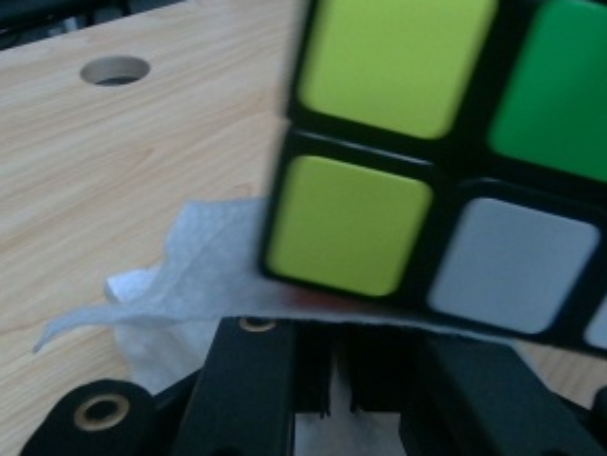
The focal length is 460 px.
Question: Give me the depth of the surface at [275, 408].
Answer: 6.4 centimetres

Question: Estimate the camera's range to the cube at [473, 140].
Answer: 3.9 centimetres

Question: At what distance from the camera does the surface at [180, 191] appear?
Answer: 24.0 centimetres

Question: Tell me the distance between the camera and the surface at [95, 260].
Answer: 20.1 centimetres

